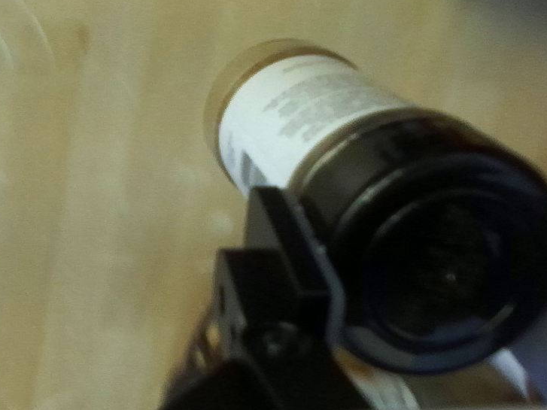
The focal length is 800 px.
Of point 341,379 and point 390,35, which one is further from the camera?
point 390,35

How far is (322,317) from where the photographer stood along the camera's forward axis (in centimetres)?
12.8

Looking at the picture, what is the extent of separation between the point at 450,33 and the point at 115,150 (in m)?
0.16

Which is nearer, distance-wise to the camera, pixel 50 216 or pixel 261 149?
pixel 261 149

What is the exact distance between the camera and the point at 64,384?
1.289ft

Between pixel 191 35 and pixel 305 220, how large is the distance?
0.22 meters

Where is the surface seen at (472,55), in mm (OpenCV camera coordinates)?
(87, -68, 392)

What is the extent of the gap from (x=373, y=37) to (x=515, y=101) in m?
0.08

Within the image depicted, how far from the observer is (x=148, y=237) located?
1.243 feet

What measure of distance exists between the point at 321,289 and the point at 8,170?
0.843ft

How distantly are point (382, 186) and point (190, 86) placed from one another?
224 mm

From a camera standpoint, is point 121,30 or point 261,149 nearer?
point 261,149

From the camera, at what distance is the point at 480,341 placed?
132 millimetres

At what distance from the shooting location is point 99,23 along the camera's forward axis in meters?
0.34

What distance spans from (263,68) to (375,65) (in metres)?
0.17

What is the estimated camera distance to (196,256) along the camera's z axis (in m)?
0.39

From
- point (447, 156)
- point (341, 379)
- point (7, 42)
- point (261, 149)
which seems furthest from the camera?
point (7, 42)

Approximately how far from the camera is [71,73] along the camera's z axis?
1.126 ft

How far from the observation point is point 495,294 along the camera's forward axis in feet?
0.43

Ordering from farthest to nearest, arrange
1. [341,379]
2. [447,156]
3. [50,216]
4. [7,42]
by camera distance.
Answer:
[50,216] → [7,42] → [447,156] → [341,379]

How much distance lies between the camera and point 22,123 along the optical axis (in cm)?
34.4

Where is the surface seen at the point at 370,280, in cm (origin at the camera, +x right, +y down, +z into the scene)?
(1.6, 1.3, 14.2)

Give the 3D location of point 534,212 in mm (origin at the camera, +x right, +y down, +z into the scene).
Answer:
(46, 2, 158)
